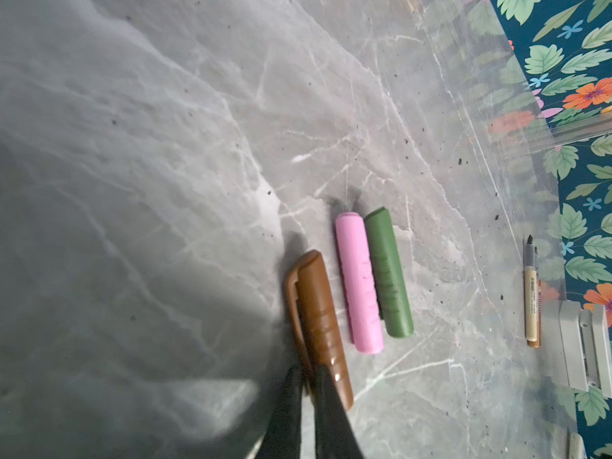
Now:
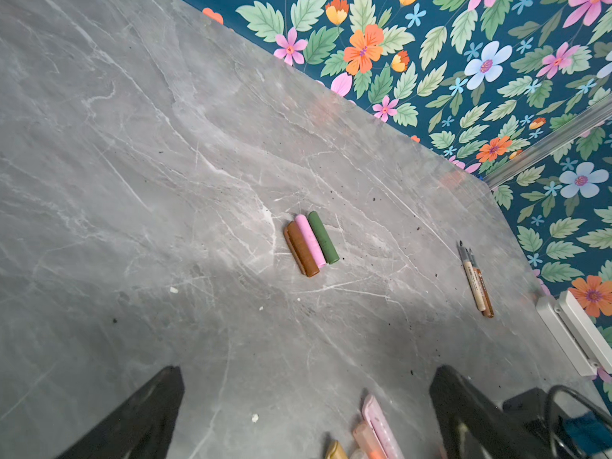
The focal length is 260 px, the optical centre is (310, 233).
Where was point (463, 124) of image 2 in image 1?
[588, 41]
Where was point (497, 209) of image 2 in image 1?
[555, 178]
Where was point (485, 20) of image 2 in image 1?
out of view
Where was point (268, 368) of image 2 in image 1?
out of view
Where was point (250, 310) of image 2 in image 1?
out of view
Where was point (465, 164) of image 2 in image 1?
[544, 106]
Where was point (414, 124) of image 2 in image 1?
[522, 19]
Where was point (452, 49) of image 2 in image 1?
out of view
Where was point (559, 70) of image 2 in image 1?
out of view
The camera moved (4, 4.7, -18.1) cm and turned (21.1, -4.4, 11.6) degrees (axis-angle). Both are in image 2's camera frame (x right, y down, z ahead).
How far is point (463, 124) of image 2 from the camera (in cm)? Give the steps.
Same point in image 1: (588, 41)
Lens distortion: small, but non-square pixels can throw off triangulation
Depth ≈ 65.2 cm
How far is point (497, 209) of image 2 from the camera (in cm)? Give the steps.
Same point in image 1: (555, 178)
Lens distortion: small
Corrected for the turn = (555, 178) rotated by (-21.1, 4.4, -11.6) degrees = (576, 222)
Disparity in x = 576 - 497 = 79 px
Pixels from centre = 576 - 310 = 266 px
Depth = (focal length × move right - pixels from centre × move ahead) / disparity = (260 × 4 - 266 × (-18.1)) / 79 = (1040 - (-4814.6)) / 79 = 5854.6 / 79 = 74.1 cm
